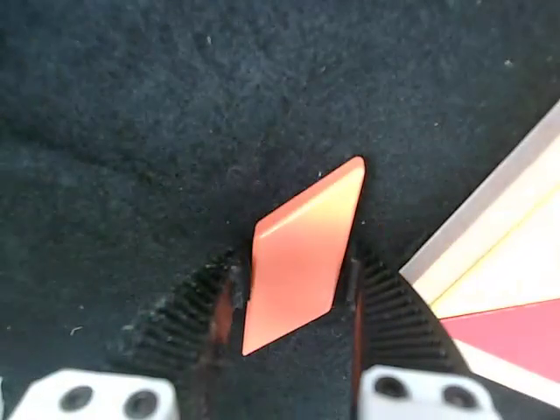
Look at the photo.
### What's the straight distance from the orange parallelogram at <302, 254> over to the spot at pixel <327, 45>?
~56 mm

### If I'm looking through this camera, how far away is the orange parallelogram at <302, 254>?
~114 mm

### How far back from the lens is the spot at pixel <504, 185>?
~103 mm

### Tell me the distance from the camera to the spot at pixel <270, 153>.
~103 mm

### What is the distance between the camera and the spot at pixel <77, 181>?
~107 mm

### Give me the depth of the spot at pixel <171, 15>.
~87 mm

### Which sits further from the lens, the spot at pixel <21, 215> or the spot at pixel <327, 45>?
the spot at pixel <21, 215>

